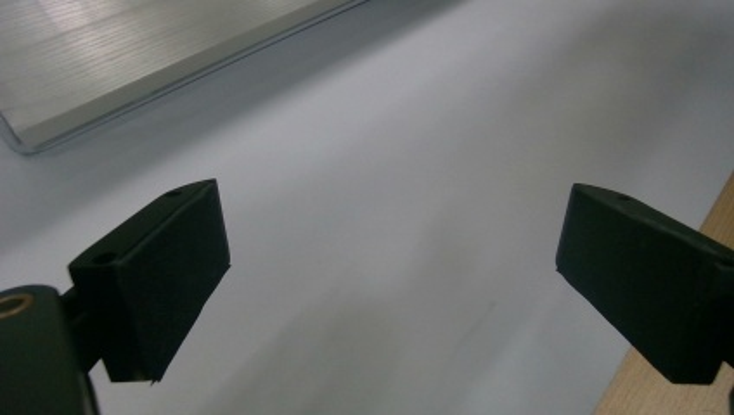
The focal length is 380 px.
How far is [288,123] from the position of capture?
0.197 meters

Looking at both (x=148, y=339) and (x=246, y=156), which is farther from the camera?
(x=246, y=156)

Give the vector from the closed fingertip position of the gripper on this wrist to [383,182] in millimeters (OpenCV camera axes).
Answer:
(-2, -14, 66)

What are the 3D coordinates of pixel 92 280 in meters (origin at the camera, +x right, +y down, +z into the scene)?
(-0.046, 0.012, 0.062)

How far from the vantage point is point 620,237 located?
0.252ft

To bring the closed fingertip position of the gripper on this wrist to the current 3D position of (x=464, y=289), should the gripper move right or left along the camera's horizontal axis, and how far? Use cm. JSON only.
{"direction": "right", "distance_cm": 2.9}

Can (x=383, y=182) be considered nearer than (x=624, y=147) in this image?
Yes

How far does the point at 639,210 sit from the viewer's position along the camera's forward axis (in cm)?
7.7

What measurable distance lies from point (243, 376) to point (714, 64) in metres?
0.341

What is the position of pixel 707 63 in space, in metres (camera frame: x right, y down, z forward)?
(0.230, -0.098, 0.253)

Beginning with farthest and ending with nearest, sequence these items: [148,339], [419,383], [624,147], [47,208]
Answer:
[624,147] → [47,208] → [419,383] → [148,339]

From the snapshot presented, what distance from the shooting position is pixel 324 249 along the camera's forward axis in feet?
0.510

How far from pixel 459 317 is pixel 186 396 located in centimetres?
9.8

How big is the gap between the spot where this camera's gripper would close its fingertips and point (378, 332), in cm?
5.1

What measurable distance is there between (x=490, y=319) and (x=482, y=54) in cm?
17.7

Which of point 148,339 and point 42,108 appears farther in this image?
point 42,108

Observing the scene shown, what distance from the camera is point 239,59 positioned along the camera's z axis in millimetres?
223

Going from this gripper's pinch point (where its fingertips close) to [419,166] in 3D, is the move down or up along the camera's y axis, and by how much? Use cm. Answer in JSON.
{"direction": "up", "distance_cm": 2.2}

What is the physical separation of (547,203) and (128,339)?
17.0 centimetres

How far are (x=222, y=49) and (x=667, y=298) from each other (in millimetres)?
224

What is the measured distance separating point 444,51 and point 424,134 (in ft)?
0.261

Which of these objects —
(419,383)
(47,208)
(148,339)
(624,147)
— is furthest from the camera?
(624,147)

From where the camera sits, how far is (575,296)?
149mm

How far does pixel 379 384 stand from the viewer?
127mm

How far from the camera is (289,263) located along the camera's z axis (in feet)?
0.495

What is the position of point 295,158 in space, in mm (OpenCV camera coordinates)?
(-35, -24, 183)

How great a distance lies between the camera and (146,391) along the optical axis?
0.122 metres
